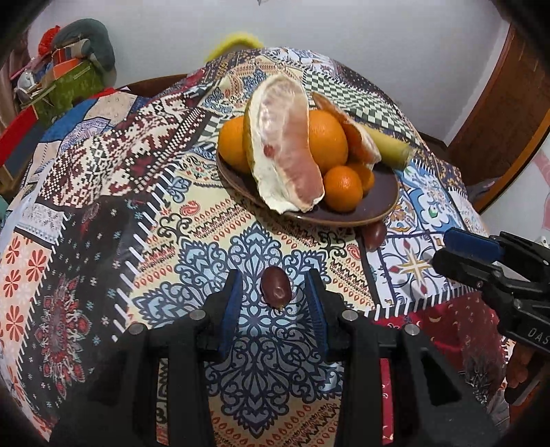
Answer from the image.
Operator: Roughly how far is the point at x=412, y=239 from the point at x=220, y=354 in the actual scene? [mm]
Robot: 195 mm
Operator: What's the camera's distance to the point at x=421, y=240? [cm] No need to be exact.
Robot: 18 cm
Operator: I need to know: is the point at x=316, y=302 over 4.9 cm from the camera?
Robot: yes
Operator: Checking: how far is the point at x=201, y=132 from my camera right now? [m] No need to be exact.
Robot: 0.23 m
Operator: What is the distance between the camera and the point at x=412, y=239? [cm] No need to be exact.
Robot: 18 cm
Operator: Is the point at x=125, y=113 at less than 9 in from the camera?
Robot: no
